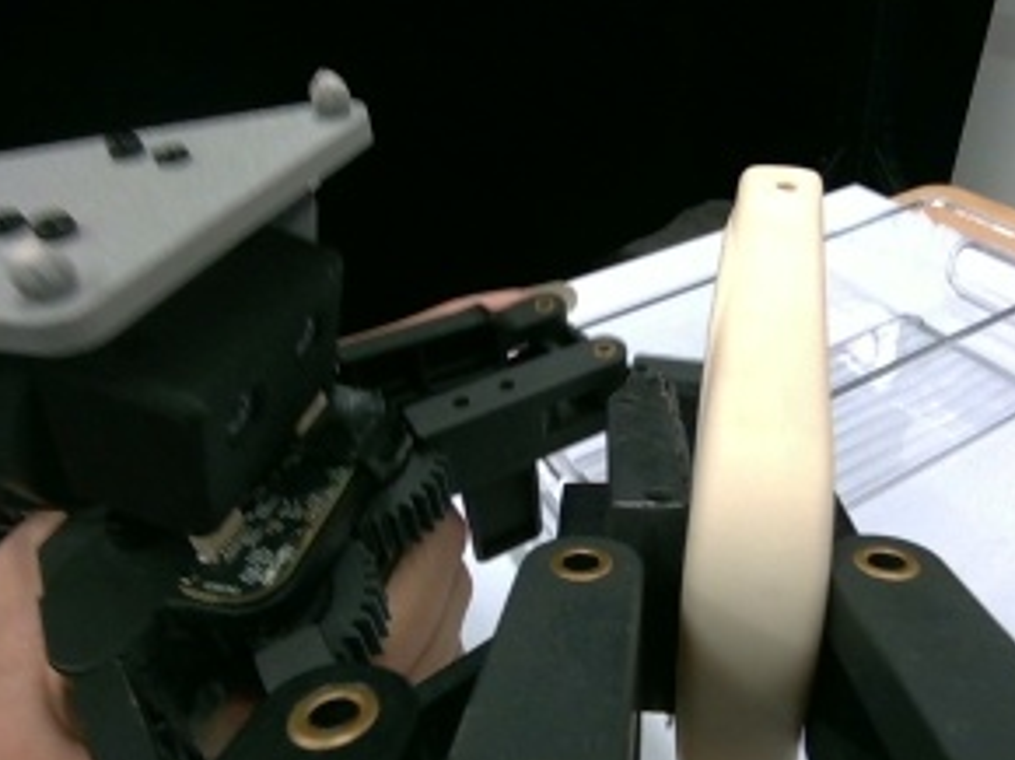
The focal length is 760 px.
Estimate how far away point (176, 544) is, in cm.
12.1
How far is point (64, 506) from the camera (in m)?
0.119
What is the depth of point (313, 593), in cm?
12.1
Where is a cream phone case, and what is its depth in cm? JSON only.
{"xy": [757, 502], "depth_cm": 7.1}
